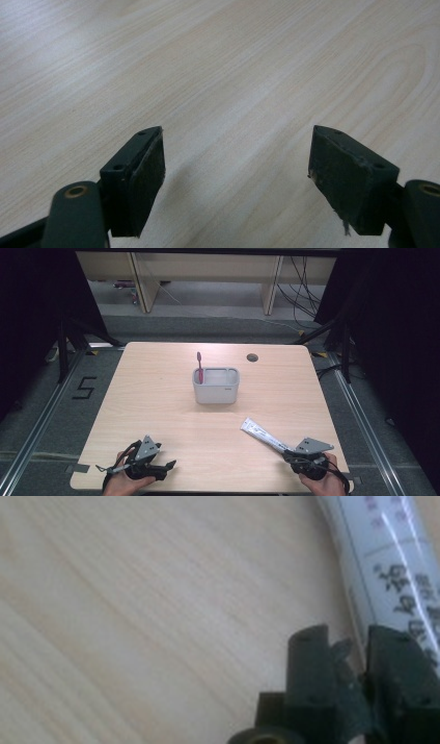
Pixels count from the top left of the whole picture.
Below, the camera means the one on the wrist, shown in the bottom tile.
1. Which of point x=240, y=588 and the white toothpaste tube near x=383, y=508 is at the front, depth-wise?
the white toothpaste tube near x=383, y=508
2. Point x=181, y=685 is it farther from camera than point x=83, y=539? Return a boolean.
false
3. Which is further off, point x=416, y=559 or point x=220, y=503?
point x=220, y=503
